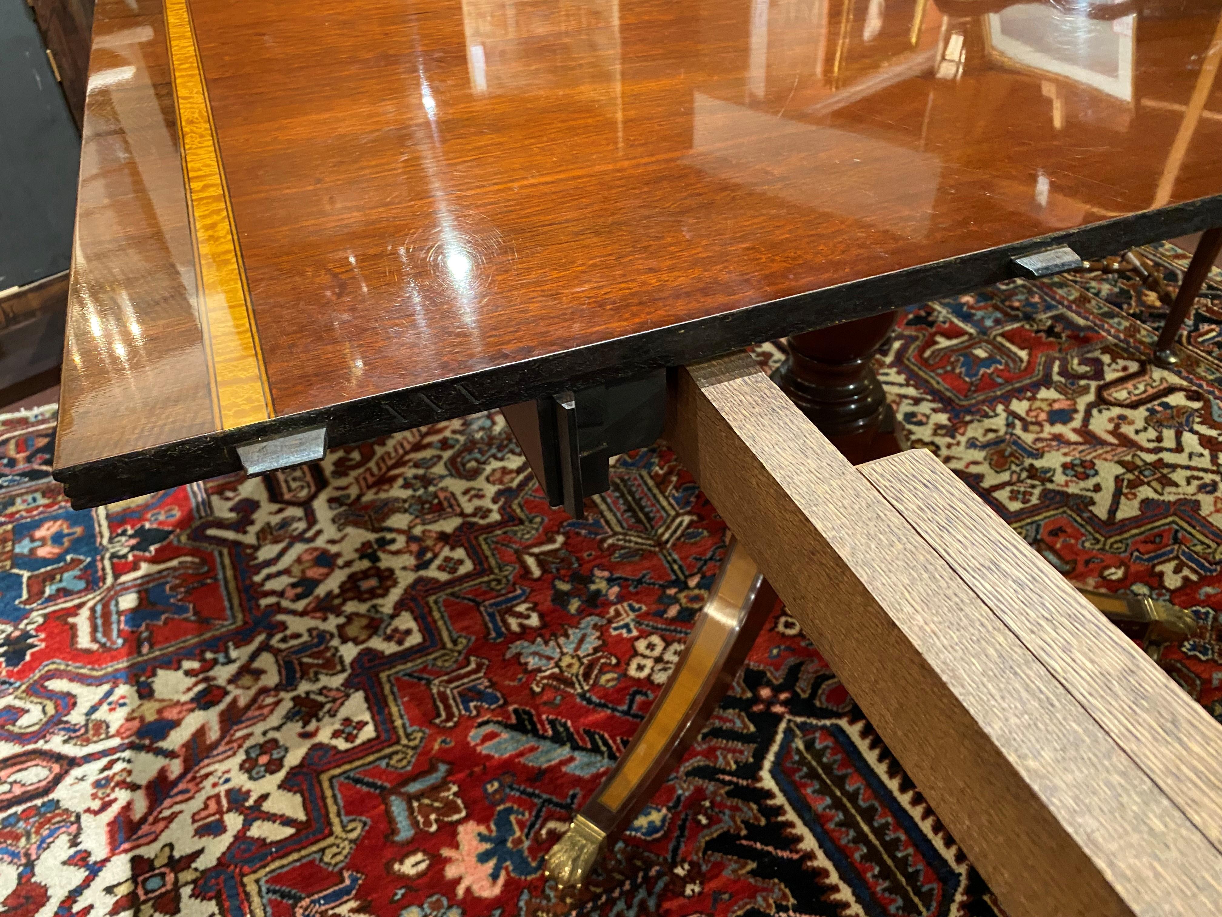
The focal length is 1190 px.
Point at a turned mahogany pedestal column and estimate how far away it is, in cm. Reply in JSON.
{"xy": [842, 385], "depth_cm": 120.9}
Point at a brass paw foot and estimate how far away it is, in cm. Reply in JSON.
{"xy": [575, 854], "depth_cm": 107.5}
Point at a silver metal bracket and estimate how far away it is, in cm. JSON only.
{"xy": [284, 450], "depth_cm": 69.8}
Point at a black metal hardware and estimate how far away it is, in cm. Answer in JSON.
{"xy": [587, 434], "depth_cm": 79.7}
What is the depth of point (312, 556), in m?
1.442
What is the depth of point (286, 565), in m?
1.432
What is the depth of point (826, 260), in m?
0.796
